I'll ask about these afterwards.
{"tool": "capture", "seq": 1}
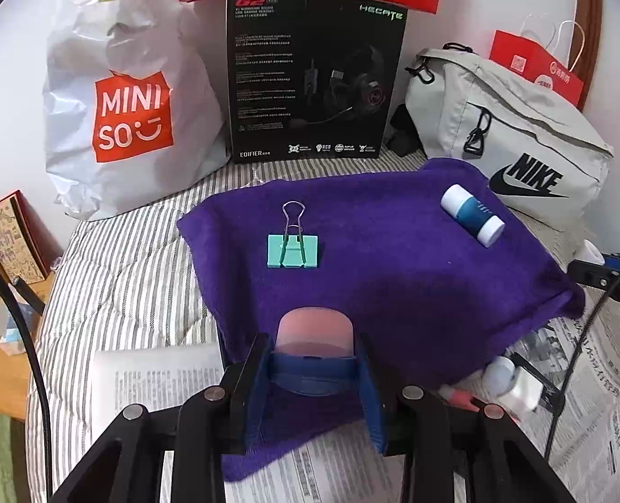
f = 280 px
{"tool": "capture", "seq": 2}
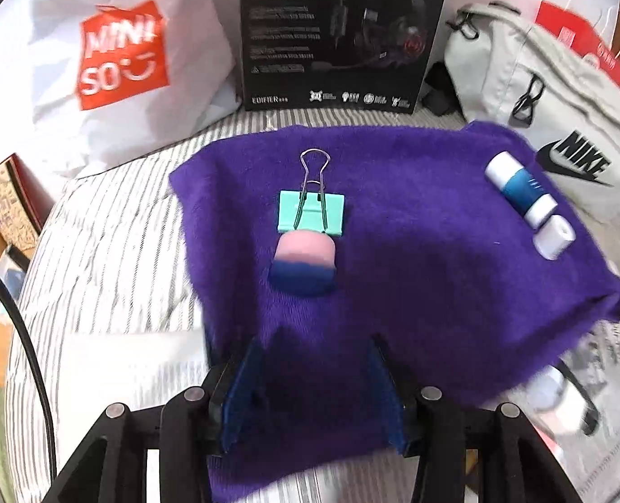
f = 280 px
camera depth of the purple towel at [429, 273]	16.9 centimeters
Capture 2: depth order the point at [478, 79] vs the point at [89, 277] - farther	the point at [478, 79]
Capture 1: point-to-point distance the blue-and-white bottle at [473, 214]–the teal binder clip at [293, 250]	19.8 centimeters
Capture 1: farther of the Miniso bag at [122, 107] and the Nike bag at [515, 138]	the Nike bag
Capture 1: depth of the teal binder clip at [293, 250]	22.9 centimeters
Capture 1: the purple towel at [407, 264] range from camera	24.3 centimeters
